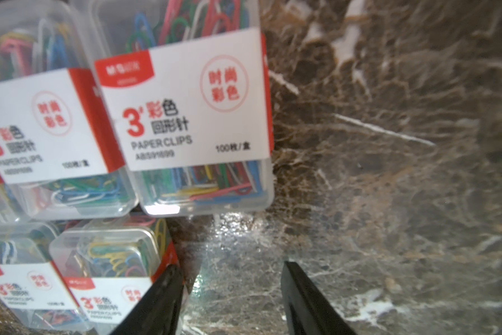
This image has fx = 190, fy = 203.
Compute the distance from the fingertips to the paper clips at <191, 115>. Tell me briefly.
About 7.7 centimetres from the paper clips at <191, 115>.
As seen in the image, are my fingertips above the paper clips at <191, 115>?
No.
